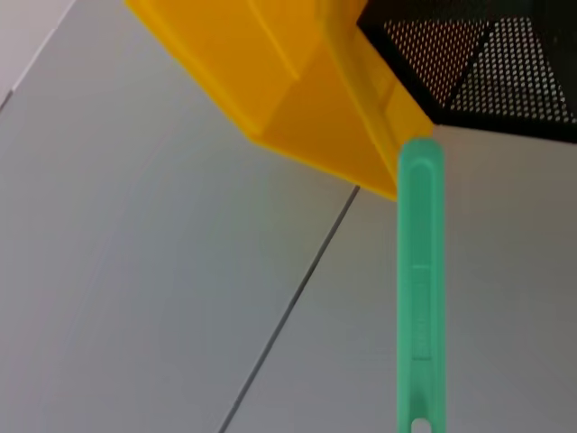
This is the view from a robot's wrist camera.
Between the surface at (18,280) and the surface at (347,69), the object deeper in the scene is the surface at (18,280).
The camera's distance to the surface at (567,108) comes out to 0.201 m.
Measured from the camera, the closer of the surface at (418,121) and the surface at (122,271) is the surface at (418,121).
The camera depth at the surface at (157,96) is 0.527 m.
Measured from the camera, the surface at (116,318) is 0.459 m away.
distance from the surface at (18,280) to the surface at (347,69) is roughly 0.409 m
